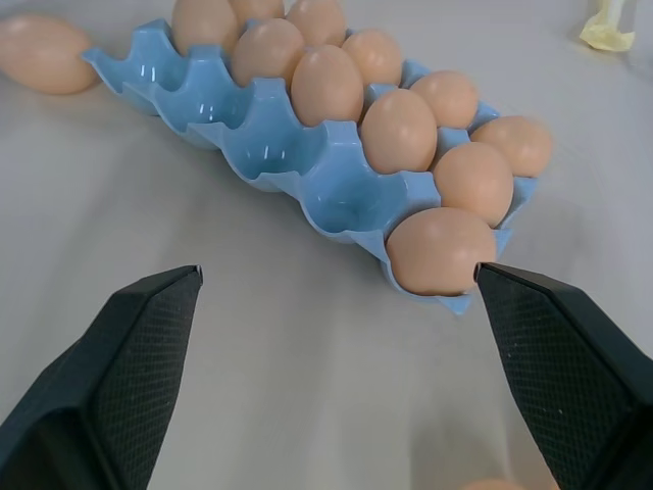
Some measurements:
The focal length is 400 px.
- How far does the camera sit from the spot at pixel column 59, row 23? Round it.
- 22 cm
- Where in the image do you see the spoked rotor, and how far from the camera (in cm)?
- No spoked rotor in view, so I can't say.
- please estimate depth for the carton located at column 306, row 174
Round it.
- 20 cm
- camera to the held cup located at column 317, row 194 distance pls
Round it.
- The camera can't see the held cup from here.
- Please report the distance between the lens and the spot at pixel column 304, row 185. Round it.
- 20 cm
